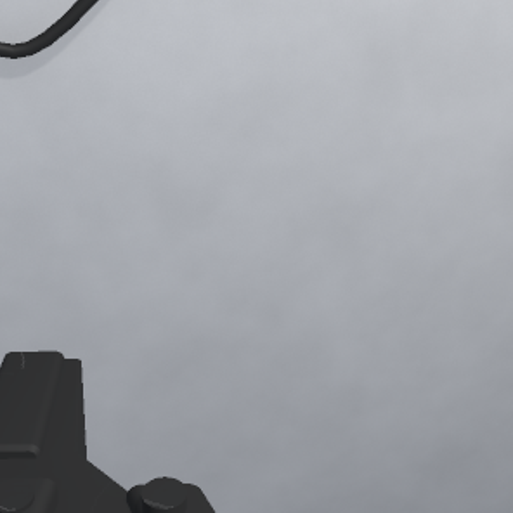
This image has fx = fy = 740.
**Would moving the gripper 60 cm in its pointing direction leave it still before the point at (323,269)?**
no

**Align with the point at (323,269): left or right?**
Right, judging by the image.

